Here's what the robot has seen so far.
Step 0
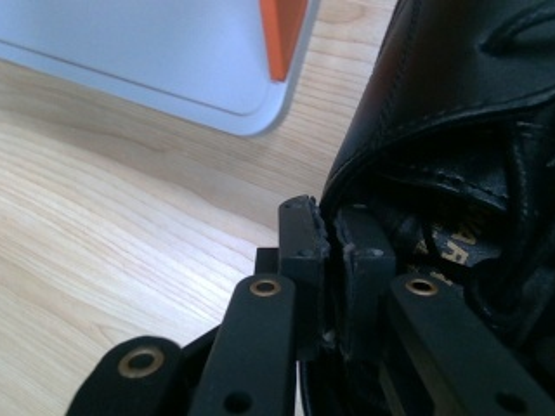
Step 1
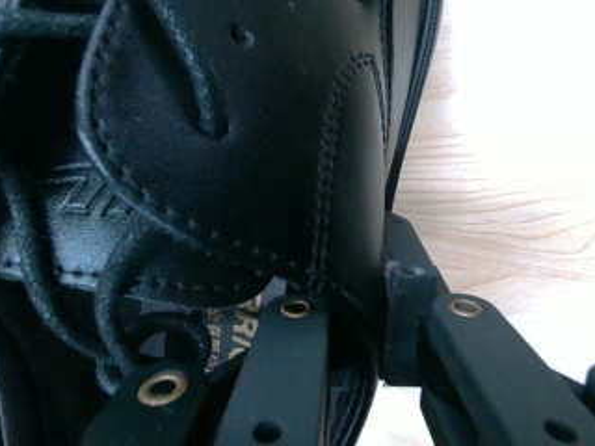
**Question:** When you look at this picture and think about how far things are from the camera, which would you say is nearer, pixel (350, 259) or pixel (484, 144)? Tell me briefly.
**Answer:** It looks like pixel (350, 259) is nearer.

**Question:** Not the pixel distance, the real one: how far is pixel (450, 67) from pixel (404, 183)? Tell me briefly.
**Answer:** Estimated: 2.6 inches.

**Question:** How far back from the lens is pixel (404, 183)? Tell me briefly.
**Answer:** Approximately 9.0 inches.

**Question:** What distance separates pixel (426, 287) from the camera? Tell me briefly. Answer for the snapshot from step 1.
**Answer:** I'd estimate 3.2 inches.

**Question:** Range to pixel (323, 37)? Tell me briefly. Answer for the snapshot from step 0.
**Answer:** Approximately 6.9 inches.

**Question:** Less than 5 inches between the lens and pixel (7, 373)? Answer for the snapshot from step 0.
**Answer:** No.

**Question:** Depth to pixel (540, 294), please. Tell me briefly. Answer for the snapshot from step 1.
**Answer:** Close to 8.1 inches.

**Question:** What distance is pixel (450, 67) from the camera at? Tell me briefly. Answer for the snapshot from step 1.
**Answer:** Estimated at 8.2 inches.

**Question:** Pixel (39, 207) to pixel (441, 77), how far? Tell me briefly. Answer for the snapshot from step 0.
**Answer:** Close to 10.6 inches.

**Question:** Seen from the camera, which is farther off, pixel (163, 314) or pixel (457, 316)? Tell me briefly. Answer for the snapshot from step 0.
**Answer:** Looks like pixel (163, 314).

